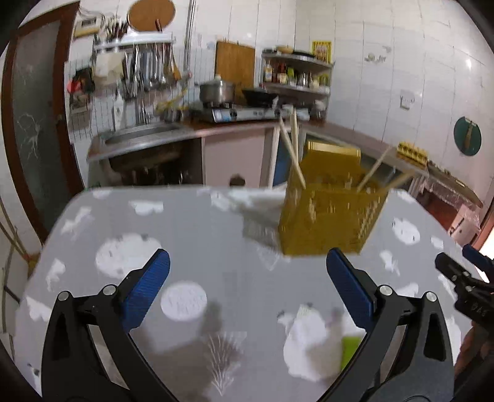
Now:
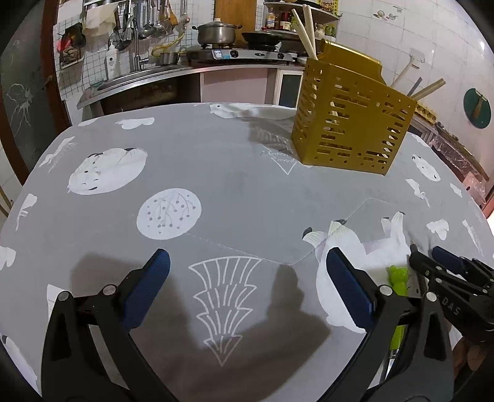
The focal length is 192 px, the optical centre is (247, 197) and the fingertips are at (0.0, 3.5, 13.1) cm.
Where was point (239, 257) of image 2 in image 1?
[233, 332]
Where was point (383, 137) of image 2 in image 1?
[354, 227]
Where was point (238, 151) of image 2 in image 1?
[234, 248]
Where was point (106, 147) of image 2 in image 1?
[124, 230]
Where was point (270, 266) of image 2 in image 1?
[253, 338]
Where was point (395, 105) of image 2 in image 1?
[366, 201]
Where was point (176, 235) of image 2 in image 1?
[190, 317]
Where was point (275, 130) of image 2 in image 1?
[264, 222]
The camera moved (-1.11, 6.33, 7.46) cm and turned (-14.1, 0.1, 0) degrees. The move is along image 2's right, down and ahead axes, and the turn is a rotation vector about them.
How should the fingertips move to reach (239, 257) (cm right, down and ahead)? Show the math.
In image 1: (233, 332)
Lens distortion: too large to triangulate
Depth: about 14.0 cm
Right of the camera: about -0.6 cm
Down from the camera: about 4.6 cm
From the fingertips = (right, down, depth) - fingertips = (-0.6, 4.6, 14.0) - (0.0, 3.5, 13.1) = (-0.6, 1.1, 0.9) cm
Is that point where the fingertips would close? maybe
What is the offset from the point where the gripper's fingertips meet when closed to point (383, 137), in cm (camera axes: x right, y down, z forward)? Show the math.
In image 1: (354, 227)
Lens distortion: too large to triangulate
Depth: about 20.0 cm
Right of the camera: about 18.3 cm
Down from the camera: about -8.0 cm
From the fingertips = (right, down, depth) - fingertips = (18.3, -8.0, 20.0) - (0.0, 3.5, 13.1) = (18.3, -11.5, 6.9) cm
Is that point where the fingertips would close? no
